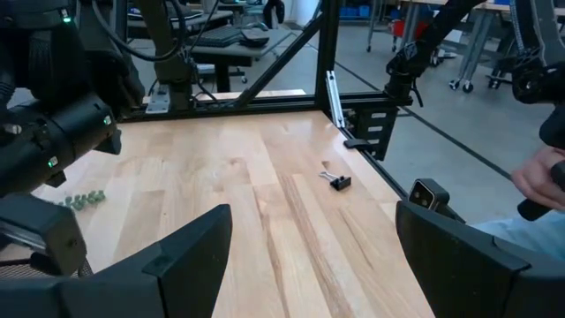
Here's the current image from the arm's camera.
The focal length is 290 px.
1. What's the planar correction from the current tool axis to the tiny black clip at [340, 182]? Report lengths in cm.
right 8.1 and down 14.0
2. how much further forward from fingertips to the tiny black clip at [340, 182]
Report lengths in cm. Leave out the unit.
34.3
